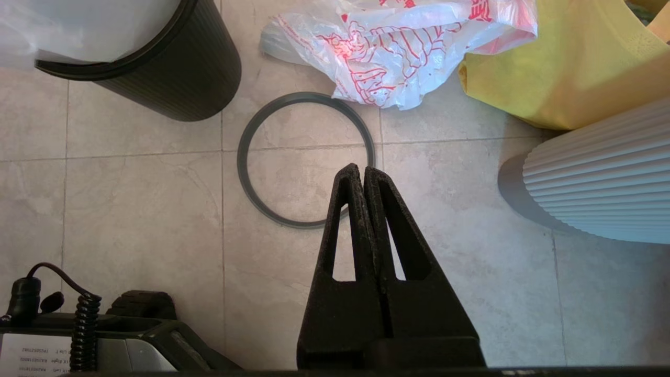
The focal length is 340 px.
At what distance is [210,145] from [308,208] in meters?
0.219

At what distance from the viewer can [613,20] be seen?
332mm

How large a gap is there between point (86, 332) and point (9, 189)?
0.485 meters

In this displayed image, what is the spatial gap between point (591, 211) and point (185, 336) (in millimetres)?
544

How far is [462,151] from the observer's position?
615mm

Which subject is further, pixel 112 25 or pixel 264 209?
pixel 264 209

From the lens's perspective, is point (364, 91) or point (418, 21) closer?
point (418, 21)

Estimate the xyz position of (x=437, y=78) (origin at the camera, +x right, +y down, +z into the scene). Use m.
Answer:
(0.151, -0.165, 0.499)

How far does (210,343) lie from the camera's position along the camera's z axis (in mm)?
601

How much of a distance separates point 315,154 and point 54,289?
0.547 m

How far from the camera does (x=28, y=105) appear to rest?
0.634m

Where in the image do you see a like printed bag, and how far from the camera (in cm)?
(398, 52), 50.0 cm

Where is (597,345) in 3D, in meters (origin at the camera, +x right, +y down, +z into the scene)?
(0.462, 0.277, 0.584)

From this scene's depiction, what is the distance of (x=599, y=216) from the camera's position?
0.424 metres

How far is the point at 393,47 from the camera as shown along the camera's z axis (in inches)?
19.54

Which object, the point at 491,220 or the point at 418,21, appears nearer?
the point at 418,21

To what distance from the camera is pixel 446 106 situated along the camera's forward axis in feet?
2.032

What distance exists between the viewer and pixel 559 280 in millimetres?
597

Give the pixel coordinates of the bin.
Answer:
[156,67]
